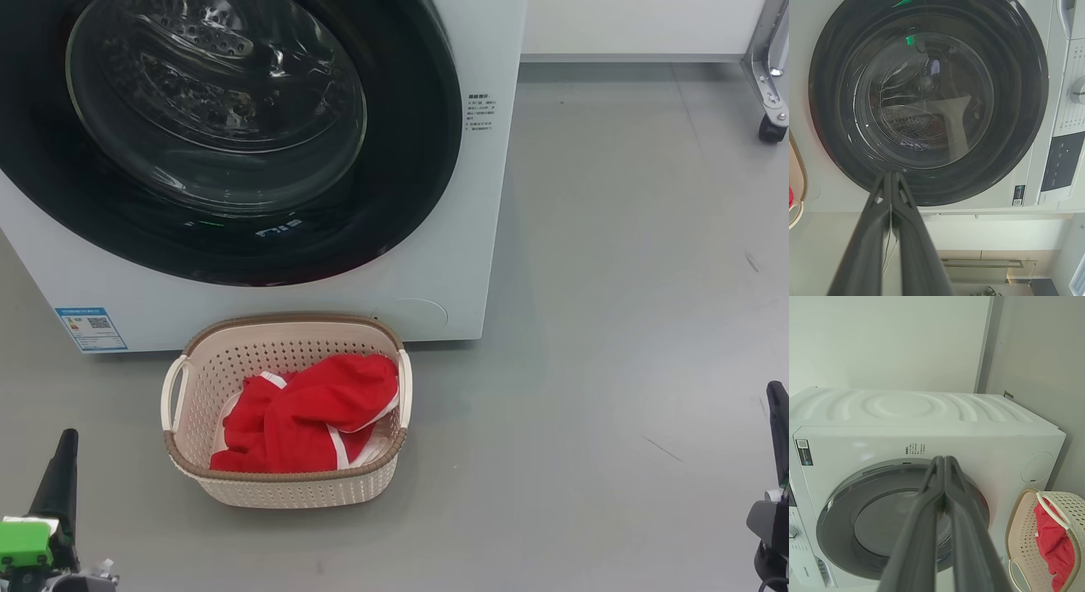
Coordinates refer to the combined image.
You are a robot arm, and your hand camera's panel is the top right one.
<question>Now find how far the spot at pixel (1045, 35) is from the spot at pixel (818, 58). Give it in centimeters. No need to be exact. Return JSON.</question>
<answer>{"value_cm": 39}</answer>
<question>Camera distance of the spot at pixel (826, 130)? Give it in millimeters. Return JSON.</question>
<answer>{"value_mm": 385}</answer>
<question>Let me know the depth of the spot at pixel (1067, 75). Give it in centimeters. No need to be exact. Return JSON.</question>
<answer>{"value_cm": 41}</answer>
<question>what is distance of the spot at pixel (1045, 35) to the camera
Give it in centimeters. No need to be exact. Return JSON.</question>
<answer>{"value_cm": 38}</answer>
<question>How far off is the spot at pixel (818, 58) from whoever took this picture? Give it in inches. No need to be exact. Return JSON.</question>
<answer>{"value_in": 13}</answer>
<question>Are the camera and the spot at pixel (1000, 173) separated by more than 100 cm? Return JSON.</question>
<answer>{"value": false}</answer>
